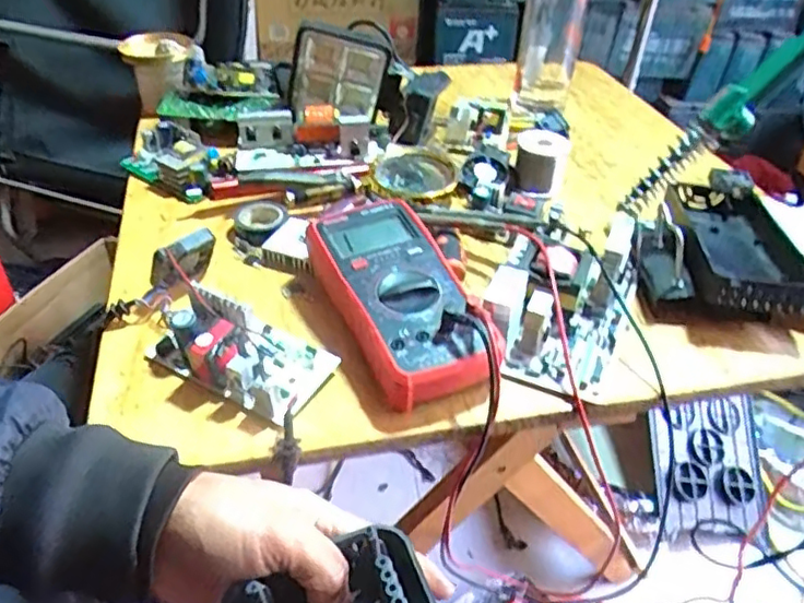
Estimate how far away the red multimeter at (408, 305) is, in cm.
48.9
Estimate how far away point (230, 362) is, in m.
0.438
